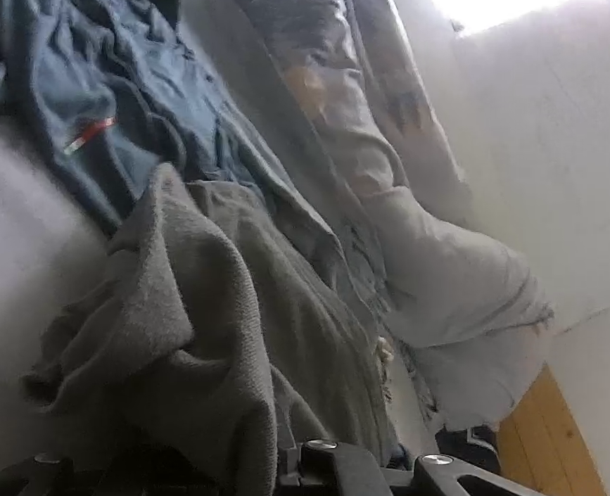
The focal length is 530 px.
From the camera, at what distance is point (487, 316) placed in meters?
1.055

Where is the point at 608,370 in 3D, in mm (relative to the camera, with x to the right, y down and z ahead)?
(1031, 376, 1522)

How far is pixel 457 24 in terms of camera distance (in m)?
1.328

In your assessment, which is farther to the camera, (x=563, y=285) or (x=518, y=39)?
(x=563, y=285)

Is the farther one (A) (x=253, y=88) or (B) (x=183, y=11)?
(A) (x=253, y=88)

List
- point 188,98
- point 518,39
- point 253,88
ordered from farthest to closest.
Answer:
point 518,39, point 253,88, point 188,98

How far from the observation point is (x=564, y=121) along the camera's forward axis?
4.569 feet

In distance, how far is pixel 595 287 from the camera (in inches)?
64.79

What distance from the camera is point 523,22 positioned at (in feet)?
4.196

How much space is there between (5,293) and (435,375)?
1101 mm

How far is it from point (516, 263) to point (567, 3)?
80.5cm

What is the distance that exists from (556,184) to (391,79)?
2.708ft

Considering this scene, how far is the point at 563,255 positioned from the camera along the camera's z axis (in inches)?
62.54

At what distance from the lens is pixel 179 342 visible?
99 millimetres

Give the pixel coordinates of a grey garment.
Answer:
(199, 304)

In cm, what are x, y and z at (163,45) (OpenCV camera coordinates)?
(-11.7, -17.7, 42.0)

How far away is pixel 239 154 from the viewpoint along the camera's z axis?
51.1 cm

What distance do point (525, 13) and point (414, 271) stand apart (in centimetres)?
91.3

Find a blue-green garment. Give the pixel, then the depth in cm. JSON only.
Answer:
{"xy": [86, 51], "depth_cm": 26.9}
